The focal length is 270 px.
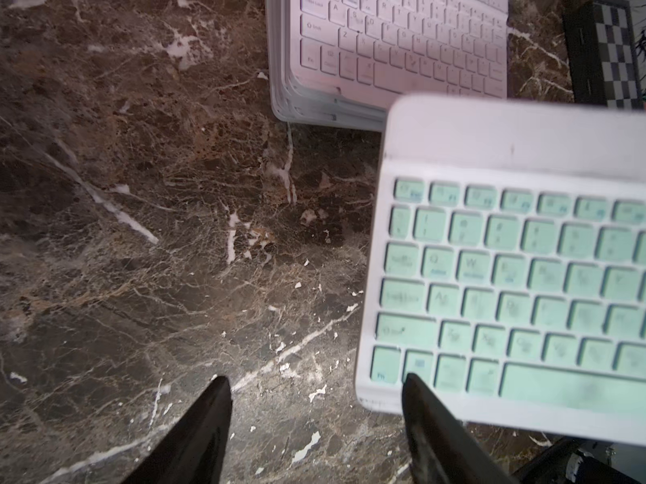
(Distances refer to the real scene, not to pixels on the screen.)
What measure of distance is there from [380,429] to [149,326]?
237 millimetres

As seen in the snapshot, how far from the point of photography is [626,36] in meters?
0.460

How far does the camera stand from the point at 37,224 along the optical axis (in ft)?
0.554

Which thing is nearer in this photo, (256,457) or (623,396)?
(623,396)

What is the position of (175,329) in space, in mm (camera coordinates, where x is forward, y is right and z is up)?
(203, -111, -62)

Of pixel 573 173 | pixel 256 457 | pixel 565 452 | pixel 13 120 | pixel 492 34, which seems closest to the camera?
pixel 573 173

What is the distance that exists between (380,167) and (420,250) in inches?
1.67

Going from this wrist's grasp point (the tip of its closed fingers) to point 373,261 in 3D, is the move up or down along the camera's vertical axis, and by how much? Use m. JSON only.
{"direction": "up", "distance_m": 0.039}

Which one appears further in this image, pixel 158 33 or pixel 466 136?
pixel 158 33

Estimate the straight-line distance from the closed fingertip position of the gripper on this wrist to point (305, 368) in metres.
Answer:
0.163

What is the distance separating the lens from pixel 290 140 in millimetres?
244

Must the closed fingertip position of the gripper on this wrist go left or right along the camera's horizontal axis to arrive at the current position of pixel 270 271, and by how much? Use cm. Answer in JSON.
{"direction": "left", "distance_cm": 4.3}

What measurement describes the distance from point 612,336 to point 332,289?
180 mm

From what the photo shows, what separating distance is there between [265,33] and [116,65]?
0.393 ft

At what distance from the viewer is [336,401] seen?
0.857 ft

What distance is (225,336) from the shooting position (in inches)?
8.60

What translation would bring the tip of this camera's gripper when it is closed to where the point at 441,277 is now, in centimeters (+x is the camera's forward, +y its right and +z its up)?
(3.9, 6.0, 3.2)

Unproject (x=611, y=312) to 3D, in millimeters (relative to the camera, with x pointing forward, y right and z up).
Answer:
(134, 136, -31)

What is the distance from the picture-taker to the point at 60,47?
6.86 inches

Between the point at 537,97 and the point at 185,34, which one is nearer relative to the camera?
the point at 185,34

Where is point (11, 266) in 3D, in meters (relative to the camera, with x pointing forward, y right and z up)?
(0.164, -0.194, -0.015)

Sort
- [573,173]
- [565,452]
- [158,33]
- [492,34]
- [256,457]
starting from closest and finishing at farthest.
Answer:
[573,173]
[158,33]
[256,457]
[492,34]
[565,452]

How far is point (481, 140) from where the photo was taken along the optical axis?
12.8 centimetres

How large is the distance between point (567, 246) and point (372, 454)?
25.5 centimetres

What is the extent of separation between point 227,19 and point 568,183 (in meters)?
0.260

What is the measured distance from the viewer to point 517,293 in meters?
0.135

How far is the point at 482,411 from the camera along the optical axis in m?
0.140
